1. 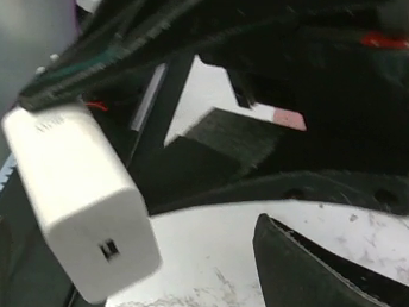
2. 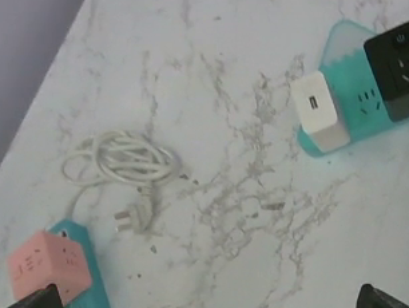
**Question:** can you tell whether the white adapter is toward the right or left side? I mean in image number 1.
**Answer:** Left.

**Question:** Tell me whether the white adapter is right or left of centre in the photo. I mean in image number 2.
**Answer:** Right.

